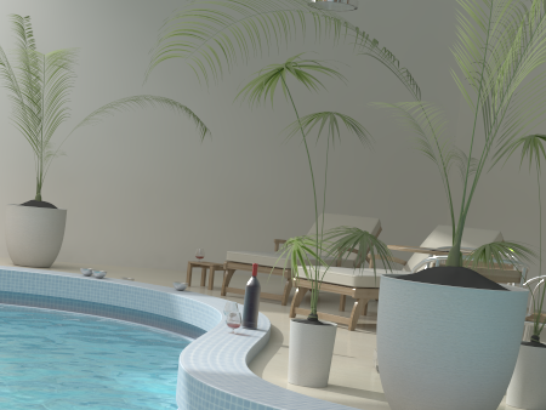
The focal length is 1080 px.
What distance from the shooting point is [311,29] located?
44.2ft

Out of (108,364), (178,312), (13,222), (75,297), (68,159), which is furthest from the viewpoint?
(68,159)

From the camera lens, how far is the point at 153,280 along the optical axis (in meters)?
11.1

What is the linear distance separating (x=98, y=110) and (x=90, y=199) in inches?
40.8

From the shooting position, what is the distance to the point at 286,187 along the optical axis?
44.1 feet

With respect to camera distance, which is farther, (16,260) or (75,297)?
(16,260)

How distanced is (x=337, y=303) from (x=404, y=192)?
373cm

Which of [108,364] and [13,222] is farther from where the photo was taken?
[13,222]

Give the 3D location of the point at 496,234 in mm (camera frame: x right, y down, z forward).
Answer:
(1915, 263, 9373)

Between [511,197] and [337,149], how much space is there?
7.32 ft

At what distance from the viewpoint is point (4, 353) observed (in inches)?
281

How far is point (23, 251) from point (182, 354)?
6039 mm

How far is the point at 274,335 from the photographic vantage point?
7530 mm

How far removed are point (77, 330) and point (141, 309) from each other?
851 mm

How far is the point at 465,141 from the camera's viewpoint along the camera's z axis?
1391cm

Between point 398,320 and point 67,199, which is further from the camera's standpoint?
point 67,199

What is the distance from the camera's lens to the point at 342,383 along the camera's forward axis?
571 centimetres

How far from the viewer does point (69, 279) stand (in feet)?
32.1

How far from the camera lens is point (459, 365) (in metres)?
4.60

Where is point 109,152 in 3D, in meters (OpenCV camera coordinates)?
(-1.92, -0.62, 12.70)

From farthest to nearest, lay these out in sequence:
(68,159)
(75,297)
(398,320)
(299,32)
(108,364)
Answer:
(299,32)
(68,159)
(75,297)
(108,364)
(398,320)

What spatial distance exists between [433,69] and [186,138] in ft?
11.0

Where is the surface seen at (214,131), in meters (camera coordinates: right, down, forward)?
(-0.71, -0.88, 13.10)
